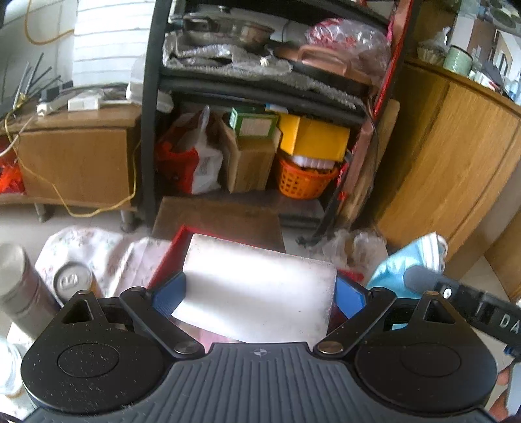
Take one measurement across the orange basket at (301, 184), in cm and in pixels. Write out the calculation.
True size ≈ 18.3 cm
Edge pixels: (275, 173), (326, 186)
Apparent size = √((326 - 275)² + (186 - 173)²) = 53 px
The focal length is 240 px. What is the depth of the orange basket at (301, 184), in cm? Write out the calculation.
Distance = focal length · true size / apparent size = 240 · 18.3 / 53 = 82.9 cm
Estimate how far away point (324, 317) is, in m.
0.118
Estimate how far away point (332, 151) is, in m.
0.696
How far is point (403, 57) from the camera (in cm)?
42.9
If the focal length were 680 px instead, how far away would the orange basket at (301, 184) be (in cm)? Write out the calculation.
Distance = focal length · true size / apparent size = 680 · 18.3 / 53 = 234.8 cm
